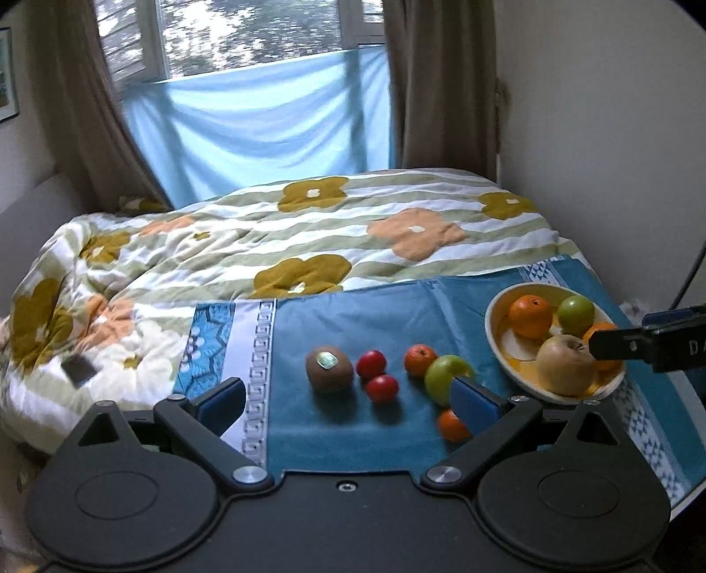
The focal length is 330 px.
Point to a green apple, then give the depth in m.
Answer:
(444, 375), 0.304 m

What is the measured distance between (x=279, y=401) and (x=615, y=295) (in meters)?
1.099

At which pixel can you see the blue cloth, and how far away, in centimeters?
(397, 308), 44.6 centimeters

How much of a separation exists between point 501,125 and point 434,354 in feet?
4.677

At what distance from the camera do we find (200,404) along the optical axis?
0.105m

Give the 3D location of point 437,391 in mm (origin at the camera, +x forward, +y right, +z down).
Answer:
(305, 87, 84)

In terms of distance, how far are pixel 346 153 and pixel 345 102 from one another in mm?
269

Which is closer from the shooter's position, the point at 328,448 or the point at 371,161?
the point at 328,448

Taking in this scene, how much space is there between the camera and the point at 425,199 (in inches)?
43.49

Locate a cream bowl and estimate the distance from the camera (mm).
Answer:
(491, 318), 372 mm

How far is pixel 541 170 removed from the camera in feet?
3.590

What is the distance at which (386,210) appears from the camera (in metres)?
1.060

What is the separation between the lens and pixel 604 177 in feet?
2.519

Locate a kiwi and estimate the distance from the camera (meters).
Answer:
(329, 368), 0.336 meters

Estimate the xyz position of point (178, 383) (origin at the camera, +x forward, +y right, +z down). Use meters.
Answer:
(0.370, -0.215, 0.099)

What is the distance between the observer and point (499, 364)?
13.86 inches

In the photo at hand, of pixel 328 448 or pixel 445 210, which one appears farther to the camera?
pixel 445 210

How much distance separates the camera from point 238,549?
0.134 feet

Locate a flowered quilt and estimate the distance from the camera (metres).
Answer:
(309, 229), 1.015 metres

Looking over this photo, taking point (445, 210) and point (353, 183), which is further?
point (353, 183)

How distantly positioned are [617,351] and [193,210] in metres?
1.373

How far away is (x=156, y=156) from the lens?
4.428 feet
